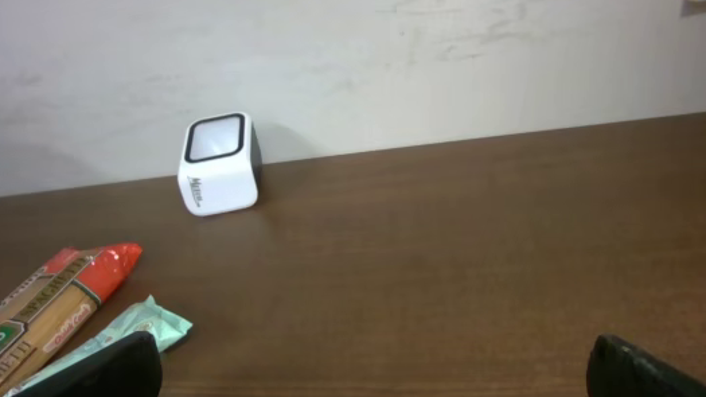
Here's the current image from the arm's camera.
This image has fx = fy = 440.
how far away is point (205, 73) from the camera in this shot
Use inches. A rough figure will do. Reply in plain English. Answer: The distance between the lens and point (205, 73) is 24 inches.
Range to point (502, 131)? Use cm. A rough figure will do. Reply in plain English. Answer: Seen from the camera, point (502, 131) lies at a depth of 61 centimetres.
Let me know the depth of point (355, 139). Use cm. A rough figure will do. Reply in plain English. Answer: Measured from the camera, point (355, 139) is 64 centimetres away.
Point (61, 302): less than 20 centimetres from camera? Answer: No
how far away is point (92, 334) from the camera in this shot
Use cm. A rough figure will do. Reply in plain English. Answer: The estimated depth of point (92, 334) from the camera is 40 centimetres.
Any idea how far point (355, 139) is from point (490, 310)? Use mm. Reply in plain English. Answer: Measured point to point, point (355, 139) and point (490, 310) are 365 millimetres apart.
